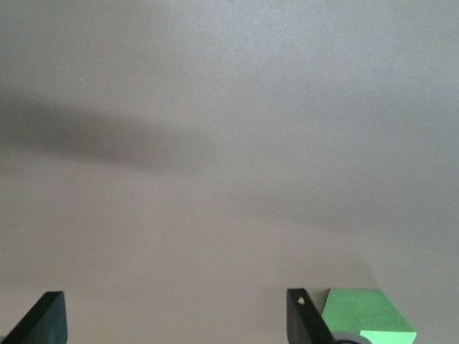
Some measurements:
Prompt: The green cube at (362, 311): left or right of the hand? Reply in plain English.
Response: Right, that's it.

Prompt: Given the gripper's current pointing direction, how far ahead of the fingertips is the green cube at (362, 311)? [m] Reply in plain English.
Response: Close to 0.190 metres.

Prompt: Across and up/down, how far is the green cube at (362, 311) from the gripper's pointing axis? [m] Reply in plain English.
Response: It's 0.171 metres to the right and 0.115 metres down in the gripper's frame.

